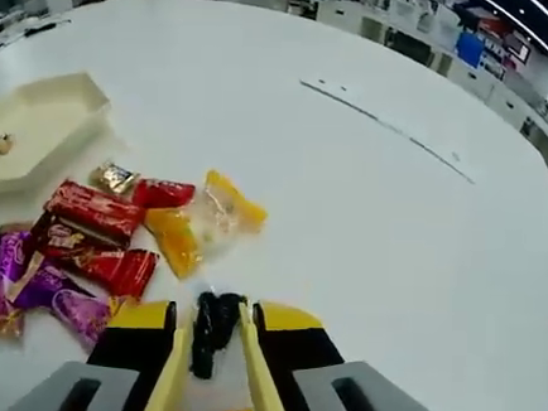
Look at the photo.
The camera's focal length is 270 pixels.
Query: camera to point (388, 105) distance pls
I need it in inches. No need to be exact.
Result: 15in
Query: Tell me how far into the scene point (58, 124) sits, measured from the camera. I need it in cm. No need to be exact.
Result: 21cm
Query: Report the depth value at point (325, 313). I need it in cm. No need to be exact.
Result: 16cm
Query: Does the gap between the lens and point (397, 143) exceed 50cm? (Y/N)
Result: N
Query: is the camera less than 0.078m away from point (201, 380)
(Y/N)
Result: N
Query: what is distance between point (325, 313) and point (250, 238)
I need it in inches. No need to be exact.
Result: 3in
